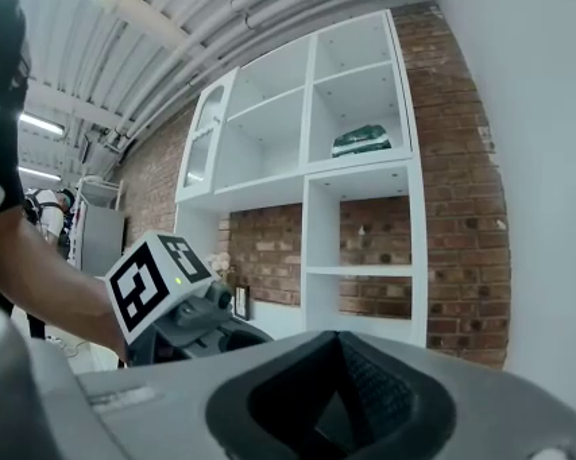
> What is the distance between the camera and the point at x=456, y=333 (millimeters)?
approximately 507 millimeters
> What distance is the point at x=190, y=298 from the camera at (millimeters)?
approximately 178 millimeters
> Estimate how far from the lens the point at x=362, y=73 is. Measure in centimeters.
approximately 51.0 centimeters
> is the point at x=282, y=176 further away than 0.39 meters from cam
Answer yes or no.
yes
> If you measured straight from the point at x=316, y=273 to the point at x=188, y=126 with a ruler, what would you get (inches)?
approximately 80.2 inches
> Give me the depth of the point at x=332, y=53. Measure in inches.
approximately 28.3 inches
